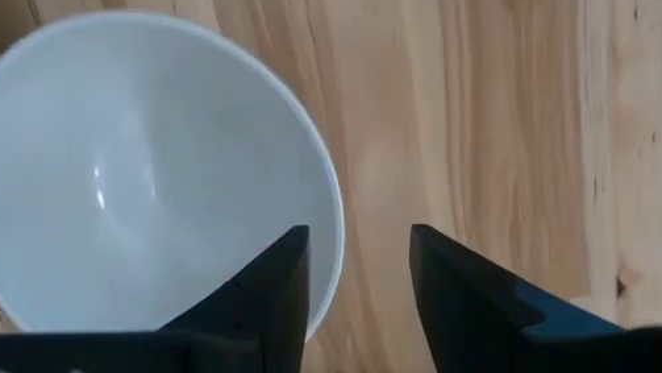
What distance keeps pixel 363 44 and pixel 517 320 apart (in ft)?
0.56

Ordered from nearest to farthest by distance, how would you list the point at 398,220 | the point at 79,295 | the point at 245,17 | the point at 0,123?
the point at 0,123 < the point at 79,295 < the point at 245,17 < the point at 398,220

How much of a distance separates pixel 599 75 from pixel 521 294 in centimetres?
18.3

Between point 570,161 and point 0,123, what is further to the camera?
point 570,161

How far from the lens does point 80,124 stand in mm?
186

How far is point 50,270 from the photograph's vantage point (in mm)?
180

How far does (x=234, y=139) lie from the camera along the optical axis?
217 mm

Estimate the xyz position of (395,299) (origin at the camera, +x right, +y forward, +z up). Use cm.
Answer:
(3.6, 24.7, -6.4)

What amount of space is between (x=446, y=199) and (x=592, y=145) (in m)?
0.08

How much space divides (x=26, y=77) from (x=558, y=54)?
23.1 cm

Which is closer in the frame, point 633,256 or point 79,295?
point 79,295

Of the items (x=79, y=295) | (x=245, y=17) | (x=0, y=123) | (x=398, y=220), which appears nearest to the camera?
(x=0, y=123)

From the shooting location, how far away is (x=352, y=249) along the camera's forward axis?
0.782 feet

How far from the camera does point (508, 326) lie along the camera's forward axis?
62 millimetres

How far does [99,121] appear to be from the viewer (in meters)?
0.19

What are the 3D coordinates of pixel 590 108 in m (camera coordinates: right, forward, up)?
(0.128, 0.211, 0.039)

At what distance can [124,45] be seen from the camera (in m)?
0.17

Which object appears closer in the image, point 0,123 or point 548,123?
point 0,123

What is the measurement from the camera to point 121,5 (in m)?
0.21

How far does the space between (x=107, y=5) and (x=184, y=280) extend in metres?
0.14

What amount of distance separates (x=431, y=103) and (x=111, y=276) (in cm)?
17.1

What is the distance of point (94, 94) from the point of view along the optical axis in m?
0.18

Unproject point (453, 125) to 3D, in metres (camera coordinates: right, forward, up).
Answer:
(0.061, 0.215, 0.031)
